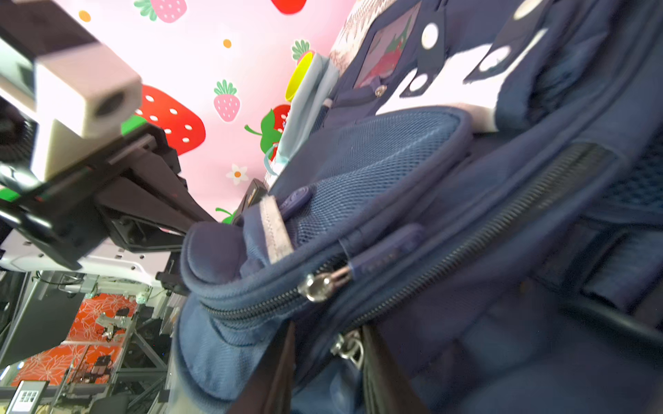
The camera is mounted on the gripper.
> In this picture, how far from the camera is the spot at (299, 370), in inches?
3.4 inches.
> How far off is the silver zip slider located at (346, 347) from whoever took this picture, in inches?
3.4 inches.
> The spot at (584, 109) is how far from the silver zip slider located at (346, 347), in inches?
4.8 inches.
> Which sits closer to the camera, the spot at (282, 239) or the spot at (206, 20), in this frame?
The spot at (282, 239).
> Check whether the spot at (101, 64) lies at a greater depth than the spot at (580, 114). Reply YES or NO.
YES.
